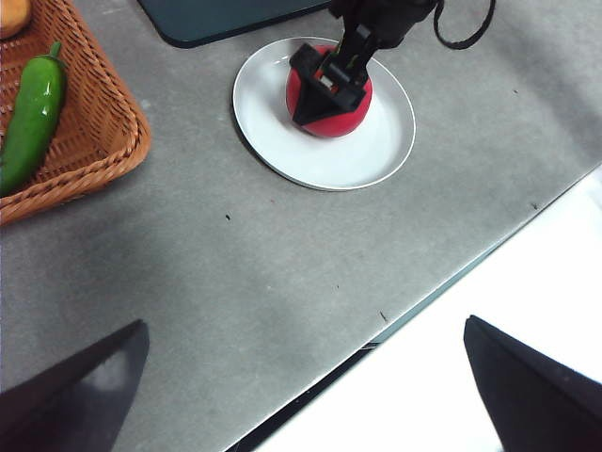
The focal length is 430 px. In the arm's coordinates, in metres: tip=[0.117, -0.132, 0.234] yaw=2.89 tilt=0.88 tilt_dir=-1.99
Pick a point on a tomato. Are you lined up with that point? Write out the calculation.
Tomato: pixel (353, 115)
Where the gripper would land if lowered vertically: (250, 412)
Gap right in the picture ≈ 0.073 m
Gap up in the picture ≈ 0.244 m
Picture right, in the arm's axes = (cos(yaw), sin(yaw)) = (cos(2.89), sin(2.89)) = (-0.969, 0.249)
Picture up, in the arm's axes = (-sin(yaw), cos(yaw)) = (-0.249, -0.969)
Move = gap right × picture right + gap up × picture up = 0.073 × (-0.969, 0.249) + 0.244 × (-0.249, -0.969) = (-0.131, -0.218) m
New position = tip + move = (0.117, -0.132) + (-0.131, -0.218) = (-0.014, -0.350) m
Distance to move = √((-0.131)² + (-0.218)²) = 0.254 m
Lined up (within 0.02 m)? 0.254 ≥ 0.02, so no
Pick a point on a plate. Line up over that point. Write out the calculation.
Plate: pixel (320, 159)
Where the gripper would land if lowered vertically: (250, 412)
Gap right in the picture ≈ 0.051 m
Gap up in the picture ≈ 0.224 m
Picture right, in the arm's axes = (cos(yaw), sin(yaw)) = (cos(2.89), sin(2.89)) = (-0.969, 0.249)
Picture up, in the arm's axes = (-sin(yaw), cos(yaw)) = (-0.249, -0.969)
Move = gap right × picture right + gap up × picture up = 0.051 × (-0.969, 0.249) + 0.224 × (-0.249, -0.969) = (-0.105, -0.204) m
New position = tip + move = (0.117, -0.132) + (-0.105, -0.204) = (0.012, -0.336) m
Distance to move = √((-0.105)² + (-0.204)²) = 0.229 m
Lined up before moving (within 0.02 m)? 0.229 ≥ 0.02, so no
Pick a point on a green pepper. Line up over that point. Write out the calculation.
Green pepper: pixel (34, 113)
Where the gripper would land if lowered vertically: (250, 412)
Gap right in the picture ≈ -0.182 m
Gap up in the picture ≈ 0.203 m
Picture right, in the arm's axes = (cos(yaw), sin(yaw)) = (cos(2.89), sin(2.89)) = (-0.969, 0.249)
Picture up, in the arm's axes = (-sin(yaw), cos(yaw)) = (-0.249, -0.969)
Move = gap right × picture right + gap up × picture up = -0.182 × (-0.969, 0.249) + 0.203 × (-0.249, -0.969) = (0.126, -0.242) m
New position = tip + move = (0.117, -0.132) + (0.126, -0.242) = (0.243, -0.374) m
Distance to move = √(0.126² + (-0.242)²) = 0.273 m
Lined up before moving (within 0.02 m)? 0.273 ≥ 0.02, so no
